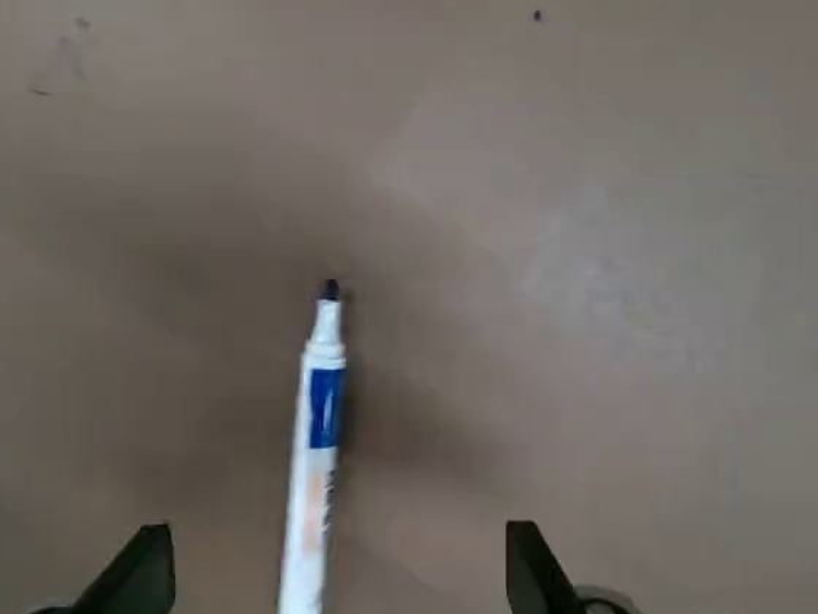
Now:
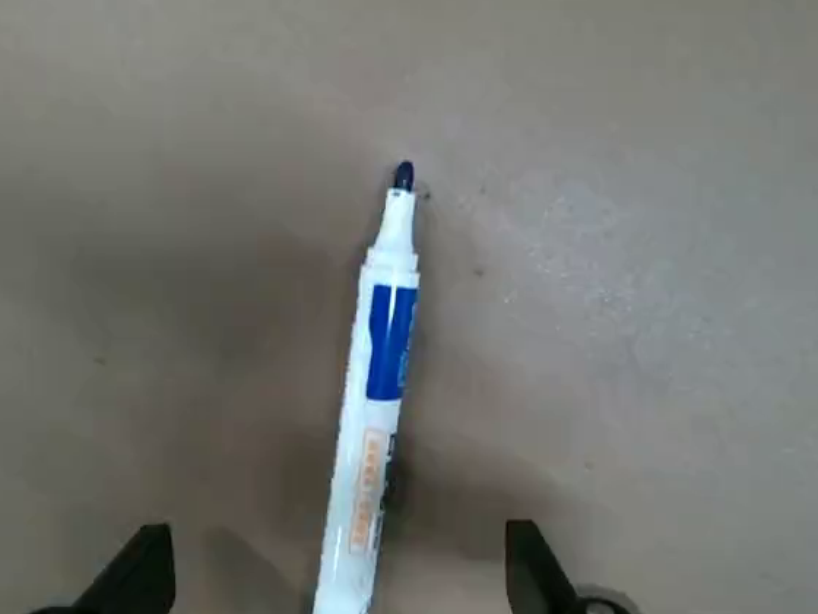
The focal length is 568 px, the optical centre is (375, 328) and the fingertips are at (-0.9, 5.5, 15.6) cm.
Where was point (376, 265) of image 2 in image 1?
[312, 353]
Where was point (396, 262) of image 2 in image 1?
[327, 352]
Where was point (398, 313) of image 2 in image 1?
[331, 388]
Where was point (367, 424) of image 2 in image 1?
[311, 466]
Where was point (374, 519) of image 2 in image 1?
[320, 532]
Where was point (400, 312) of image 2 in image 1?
[333, 387]
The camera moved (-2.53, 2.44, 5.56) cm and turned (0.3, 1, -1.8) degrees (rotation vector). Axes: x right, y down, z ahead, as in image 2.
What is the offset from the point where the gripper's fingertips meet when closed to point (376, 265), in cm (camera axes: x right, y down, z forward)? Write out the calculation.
In image 1: (312, 353)
Lens distortion: small
Corrected for the turn = (312, 353) rotated by (-0.3, -1, 1.8) degrees = (301, 354)
Parallax in y = 354 − 265 = 89 px
Pixels from centre = 354 − 328 = 26 px
Depth = (focal length × move down − pixels from centre × move ahead) ÷ parallax = (568 × 2.44 − 26 × 5.56) ÷ 89 = (1385.92 − 144.56) ÷ 89 = 1241.36 ÷ 89 = 13.9 cm
Right of the camera = (x − centre x) × depth ÷ focal length = (376 − 375) × 13.9 ÷ 568 = 0.0 cm
Down from the camera = (y − centre y) × depth ÷ focal length = (265 − 328) × 13.9 ÷ 568 = -1.5 cm
From the fingertips = (right, down, depth) − fingertips = (0.0, -1.5, 13.9) − (-0.9, 5.5, 15.6) = (0.9, -7.0, -1.7) cm
Between the fingers? no
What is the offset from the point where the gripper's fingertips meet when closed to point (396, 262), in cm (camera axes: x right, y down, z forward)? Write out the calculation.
In image 1: (327, 352)
Lens distortion: small
Corrected for the turn = (327, 352) rotated by (-0.3, -1, 1.8) degrees = (316, 353)
Parallax in y = 353 − 262 = 91 px
Pixels from centre = 353 − 328 = 25 px
Depth = (focal length × move down − pixels from centre × move ahead) ÷ parallax = (568 × 2.44 − 25 × 5.56) ÷ 91 = (1385.92 − 139) ÷ 91 = 1246.92 ÷ 91 = 13.7 cm
Right of the camera = (x − centre x) × depth ÷ focal length = (396 − 375) × 13.7 ÷ 568 = 0.5 cm
Down from the camera = (y − centre y) × depth ÷ focal length = (262 − 328) × 13.7 ÷ 568 = -1.6 cm
From the fingertips = (right, down, depth) − fingertips = (0.5, -1.6, 13.7) − (-0.9, 5.5, 15.6) = (1.4, -7.1, -1.9) cm
Between the fingers? no
